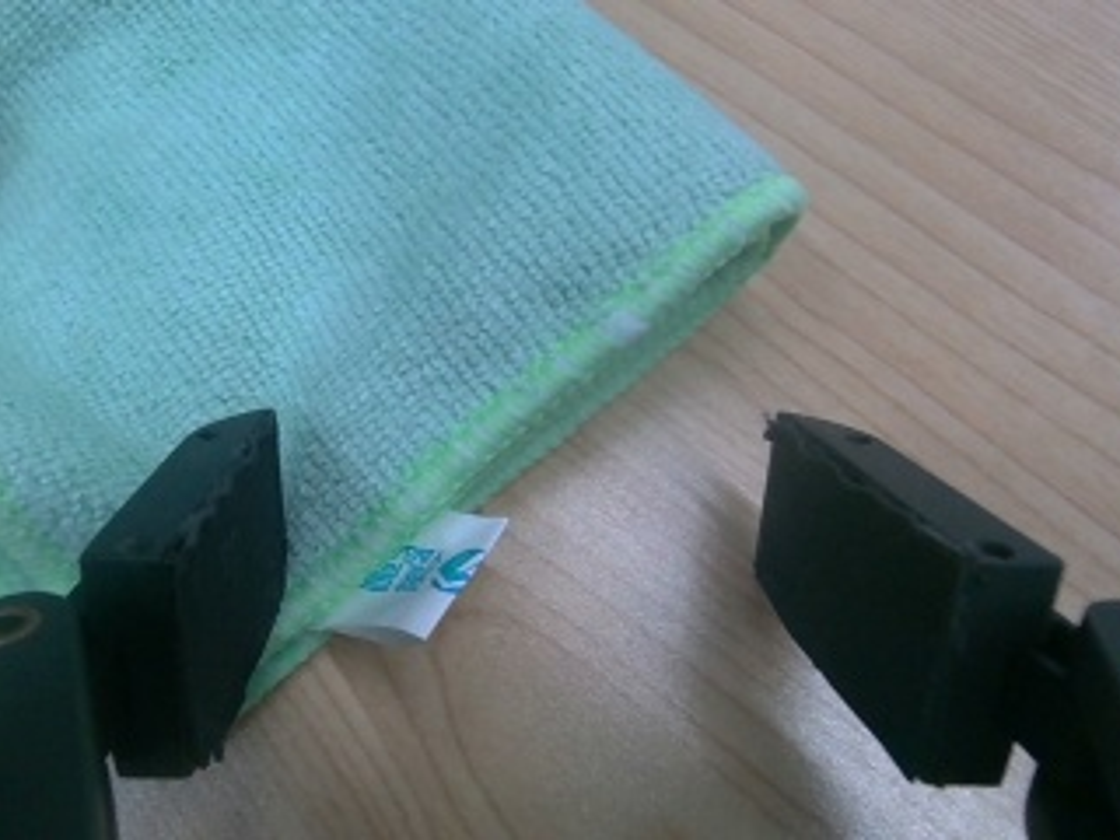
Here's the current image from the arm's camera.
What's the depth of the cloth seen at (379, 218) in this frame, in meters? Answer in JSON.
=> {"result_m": 0.112}
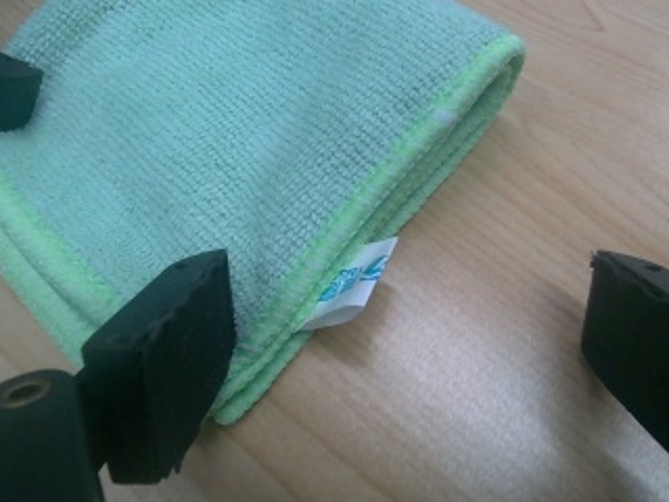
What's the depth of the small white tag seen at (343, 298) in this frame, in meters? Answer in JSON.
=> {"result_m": 0.084}
